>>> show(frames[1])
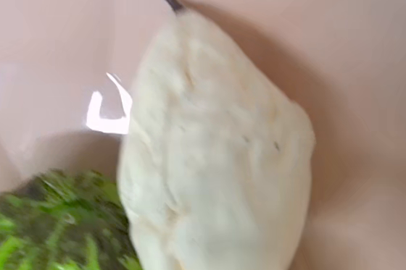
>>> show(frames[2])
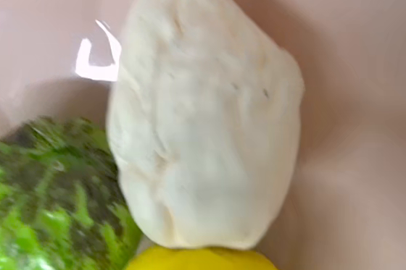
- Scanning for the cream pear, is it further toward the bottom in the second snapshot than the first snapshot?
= no
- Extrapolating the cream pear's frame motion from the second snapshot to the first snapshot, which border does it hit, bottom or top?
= bottom
